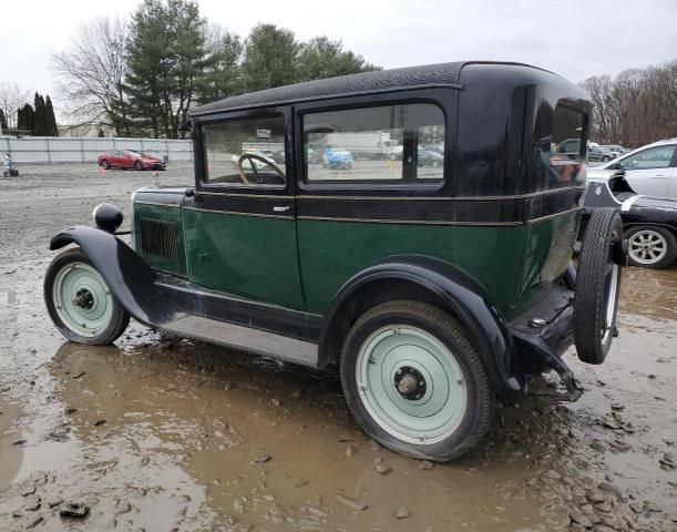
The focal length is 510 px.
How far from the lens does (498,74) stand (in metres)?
2.40

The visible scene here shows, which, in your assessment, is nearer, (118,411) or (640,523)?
(640,523)

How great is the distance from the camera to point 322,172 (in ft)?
9.79

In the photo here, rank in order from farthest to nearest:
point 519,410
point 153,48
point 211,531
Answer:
point 153,48
point 519,410
point 211,531

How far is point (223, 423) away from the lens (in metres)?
3.02

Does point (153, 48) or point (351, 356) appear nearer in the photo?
point (351, 356)

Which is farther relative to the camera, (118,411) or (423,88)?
(118,411)

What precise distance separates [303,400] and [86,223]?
322 inches

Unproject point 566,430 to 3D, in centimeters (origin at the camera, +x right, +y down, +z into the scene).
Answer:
(133, 96, 295)

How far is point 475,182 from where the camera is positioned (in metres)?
2.47

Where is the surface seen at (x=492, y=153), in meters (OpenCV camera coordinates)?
(0.74, -0.54, 2.43)

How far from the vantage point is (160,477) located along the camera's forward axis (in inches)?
99.6

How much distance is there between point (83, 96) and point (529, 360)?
53.8m

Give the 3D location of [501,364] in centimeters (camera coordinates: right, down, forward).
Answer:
(76, 46, 237)

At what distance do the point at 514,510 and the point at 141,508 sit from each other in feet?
5.55

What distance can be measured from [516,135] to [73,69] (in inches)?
2138

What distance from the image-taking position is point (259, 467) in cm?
261

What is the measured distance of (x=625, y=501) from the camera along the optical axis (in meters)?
2.33

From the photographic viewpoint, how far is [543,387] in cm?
347

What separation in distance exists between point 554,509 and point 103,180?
870 inches

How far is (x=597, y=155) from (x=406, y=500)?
41057 millimetres

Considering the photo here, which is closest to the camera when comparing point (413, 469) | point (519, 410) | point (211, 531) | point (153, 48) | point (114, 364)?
point (211, 531)

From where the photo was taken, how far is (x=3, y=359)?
3.91 m
